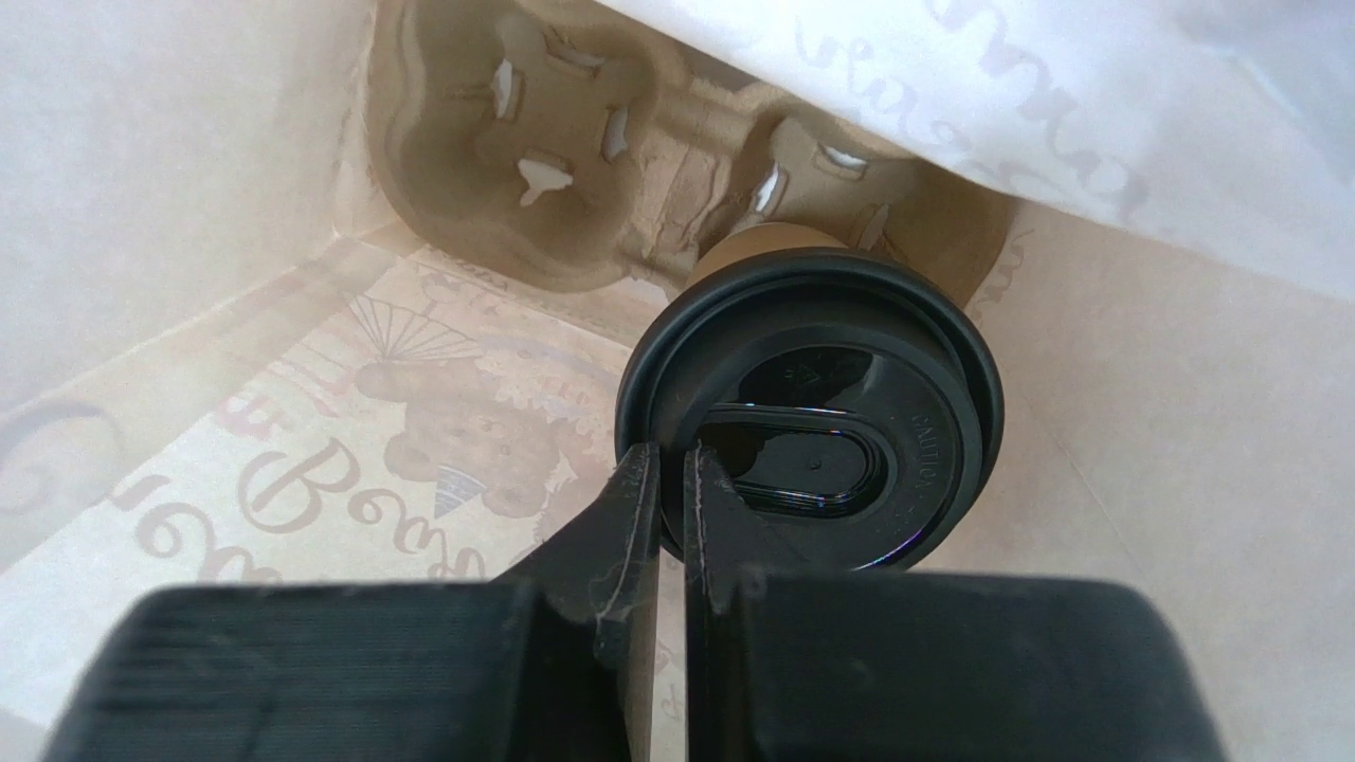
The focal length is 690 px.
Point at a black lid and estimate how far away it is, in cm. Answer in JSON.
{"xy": [811, 363], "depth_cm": 14.3}
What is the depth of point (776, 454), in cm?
15.1
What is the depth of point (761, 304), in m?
0.14
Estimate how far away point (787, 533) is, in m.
0.16
